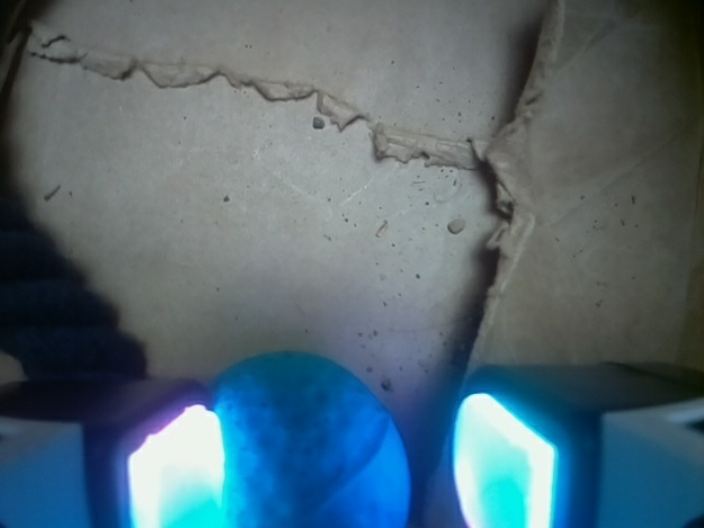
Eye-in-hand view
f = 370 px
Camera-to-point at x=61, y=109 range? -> 0.064 m
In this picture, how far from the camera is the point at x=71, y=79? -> 0.065 m
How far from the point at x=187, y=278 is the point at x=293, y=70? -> 0.048 m
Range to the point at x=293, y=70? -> 0.076 m
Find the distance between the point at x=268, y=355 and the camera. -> 0.072 m
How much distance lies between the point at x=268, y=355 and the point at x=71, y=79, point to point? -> 0.066 m
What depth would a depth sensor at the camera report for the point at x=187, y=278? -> 0.069 m
